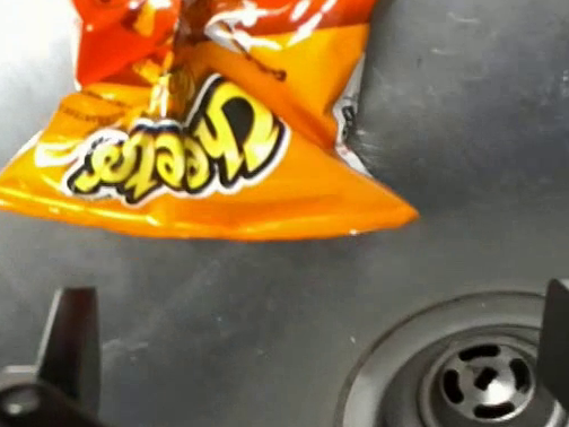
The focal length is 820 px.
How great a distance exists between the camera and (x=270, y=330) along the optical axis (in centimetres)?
29.7

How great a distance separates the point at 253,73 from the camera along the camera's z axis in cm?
24.2

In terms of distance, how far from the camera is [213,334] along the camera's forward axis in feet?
0.978

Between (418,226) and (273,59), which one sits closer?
(273,59)

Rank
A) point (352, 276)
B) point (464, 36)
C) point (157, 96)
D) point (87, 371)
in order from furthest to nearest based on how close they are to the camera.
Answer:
point (352, 276) > point (464, 36) > point (157, 96) > point (87, 371)

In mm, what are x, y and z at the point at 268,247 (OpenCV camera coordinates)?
(-6, 12, 289)

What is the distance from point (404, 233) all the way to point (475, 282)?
1.16 inches

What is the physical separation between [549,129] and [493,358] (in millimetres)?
83

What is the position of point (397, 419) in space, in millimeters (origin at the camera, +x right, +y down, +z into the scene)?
(40, 76, 311)

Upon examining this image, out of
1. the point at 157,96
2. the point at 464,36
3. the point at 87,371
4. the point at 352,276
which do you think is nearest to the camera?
the point at 87,371

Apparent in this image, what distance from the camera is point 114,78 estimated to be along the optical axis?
0.238 meters

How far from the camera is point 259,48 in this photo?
0.797 feet

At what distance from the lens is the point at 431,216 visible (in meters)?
0.282

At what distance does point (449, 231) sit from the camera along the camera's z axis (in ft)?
0.928

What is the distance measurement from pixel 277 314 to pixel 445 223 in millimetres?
65

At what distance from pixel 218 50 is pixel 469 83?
8.1cm

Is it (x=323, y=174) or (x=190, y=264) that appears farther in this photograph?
(x=190, y=264)

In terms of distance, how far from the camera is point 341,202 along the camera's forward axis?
0.244 m

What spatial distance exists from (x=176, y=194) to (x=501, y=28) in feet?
0.365

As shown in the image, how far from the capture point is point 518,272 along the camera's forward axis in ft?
0.939

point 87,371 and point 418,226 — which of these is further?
point 418,226

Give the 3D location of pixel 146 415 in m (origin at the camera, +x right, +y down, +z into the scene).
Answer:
(-0.052, 0.076, 0.307)
